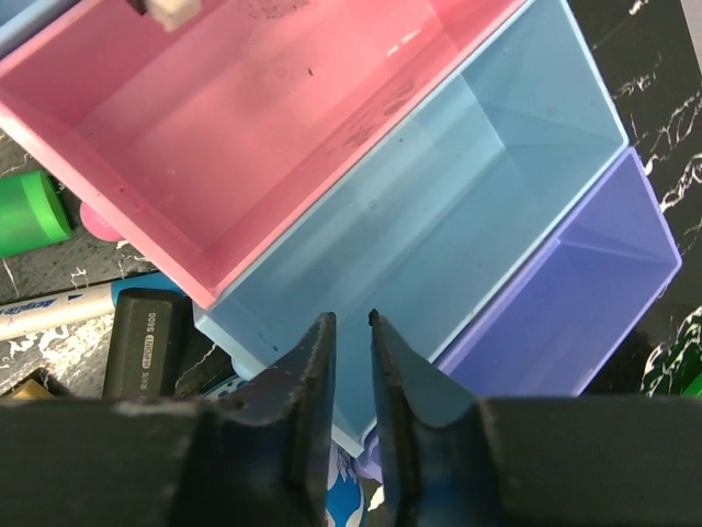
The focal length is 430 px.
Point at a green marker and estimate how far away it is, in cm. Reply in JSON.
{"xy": [27, 212], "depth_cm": 14.9}
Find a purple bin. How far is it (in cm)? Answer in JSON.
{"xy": [581, 286], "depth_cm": 23.4}
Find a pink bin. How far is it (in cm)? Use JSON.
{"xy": [275, 110], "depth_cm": 18.6}
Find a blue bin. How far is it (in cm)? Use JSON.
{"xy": [461, 187], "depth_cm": 22.8}
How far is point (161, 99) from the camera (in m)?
0.169
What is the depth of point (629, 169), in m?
0.183
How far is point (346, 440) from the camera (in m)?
0.144
